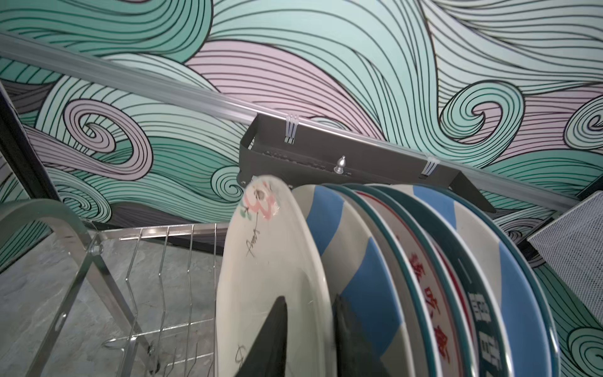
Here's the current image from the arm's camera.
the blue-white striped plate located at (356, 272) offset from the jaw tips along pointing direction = 0.018 meters
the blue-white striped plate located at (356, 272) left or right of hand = Right
